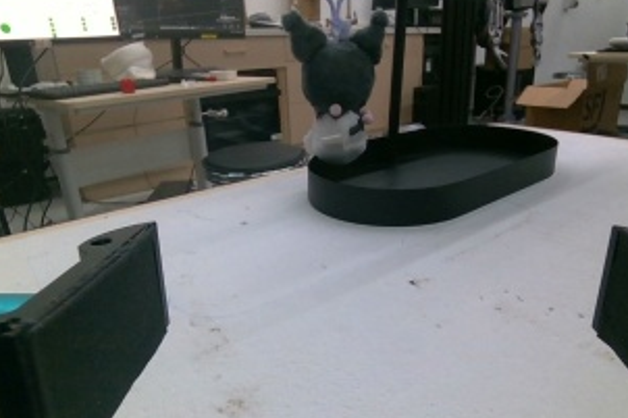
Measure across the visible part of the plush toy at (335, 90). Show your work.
True size ~ 10.4 cm
Opposite edges: (335, 38), (335, 163)
Size in pixels = 163 - 38 = 125 px
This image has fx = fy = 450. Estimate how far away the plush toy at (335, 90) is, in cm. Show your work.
Depth = focal length * true size / size in pixels = 450 * 10.4 / 125 = 37.4 cm
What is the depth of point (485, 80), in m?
3.520
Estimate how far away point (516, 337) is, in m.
0.210
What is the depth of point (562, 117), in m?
2.142
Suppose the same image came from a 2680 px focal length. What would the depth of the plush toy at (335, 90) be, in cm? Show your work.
Depth = focal length * true size / size in pixels = 2680 * 10.4 / 125 = 223.0 cm
